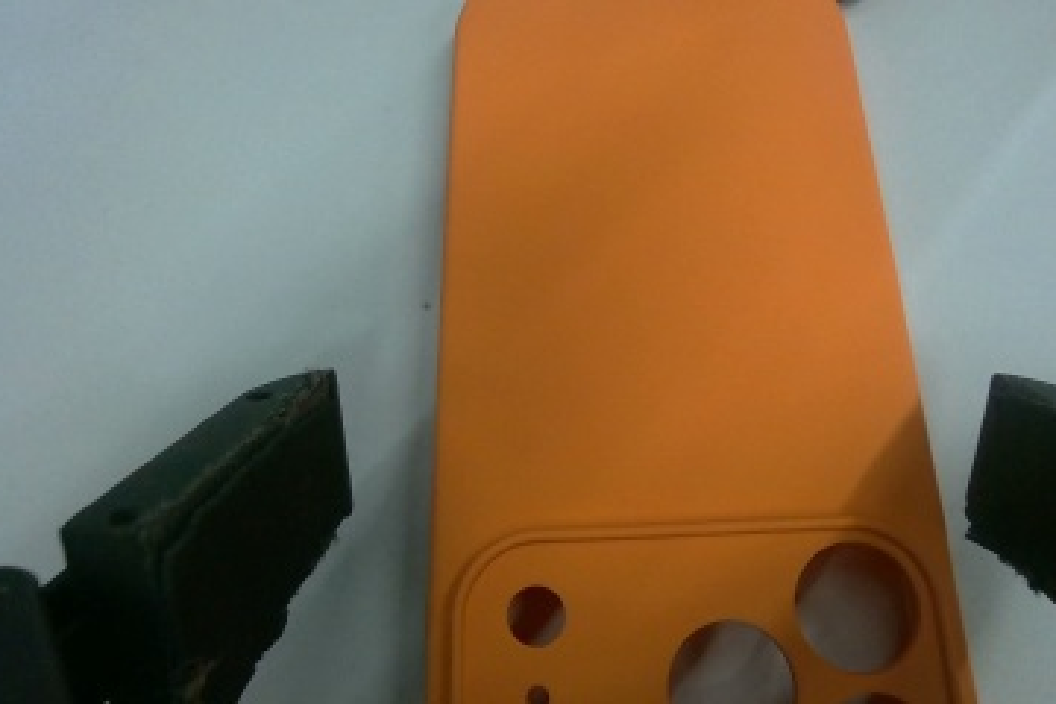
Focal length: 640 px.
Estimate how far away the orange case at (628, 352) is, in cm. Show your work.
Actual size ≈ 7.5 cm
Edge pixels: (441, 352), (910, 352)
Size in pixels = 910 - 441 = 469 px
Distance from the camera = focal length × actual size / size in pixels = 640 × 7.5 / 469 = 10.2 cm
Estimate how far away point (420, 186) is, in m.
0.12
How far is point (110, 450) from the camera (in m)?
0.11
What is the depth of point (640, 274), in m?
0.10
